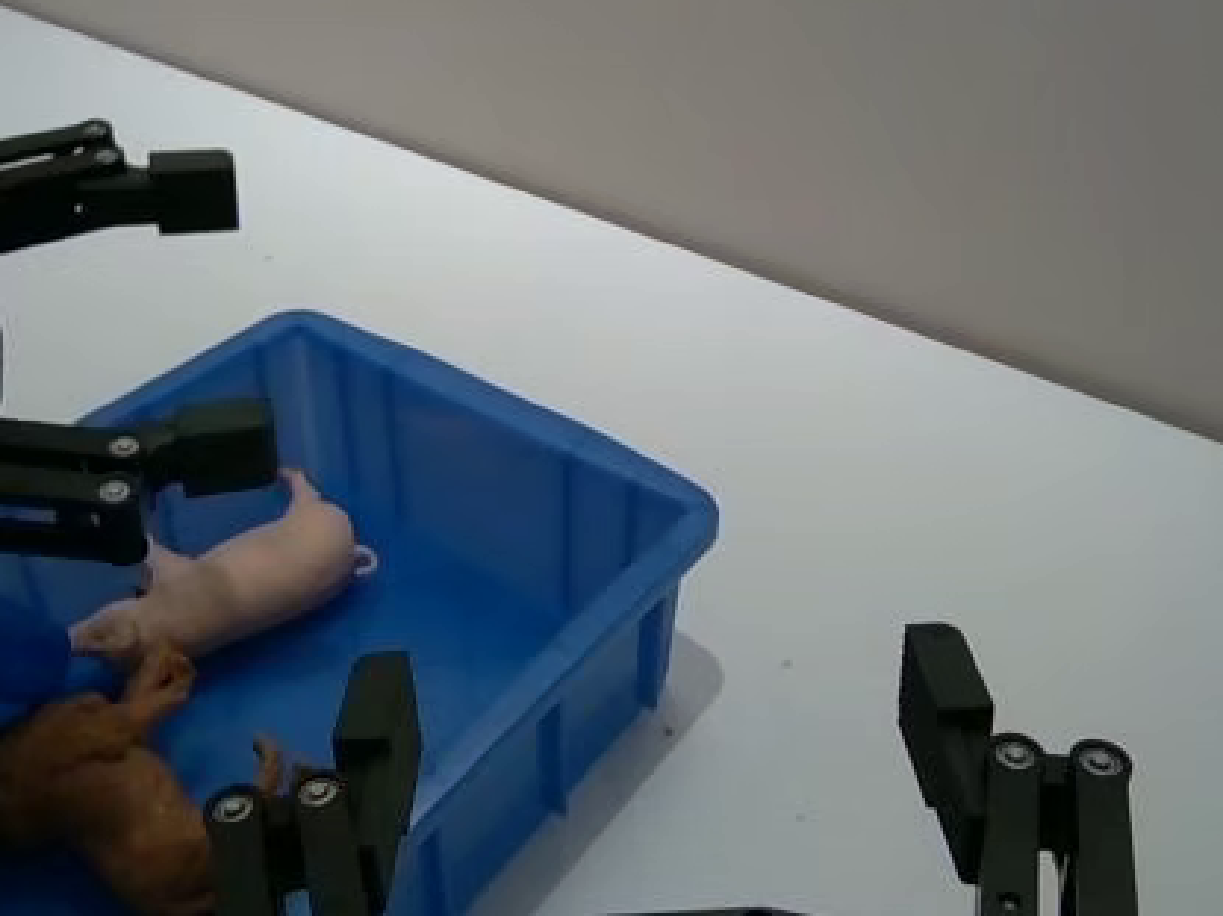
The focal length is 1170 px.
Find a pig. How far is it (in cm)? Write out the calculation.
Position in the image: (287, 566)
Edge pixels: (93, 656), (344, 514)
Apparent span = √((344 - 93)² + (656 - 514)²) = 288 px
Physical span ≈ 8.5 cm
Depth = focal length · physical span / apparent span = 1170 · 8.5 / 288 = 34.5 cm
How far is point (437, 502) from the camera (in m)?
0.395
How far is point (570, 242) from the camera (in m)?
0.597
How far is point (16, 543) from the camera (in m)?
0.202
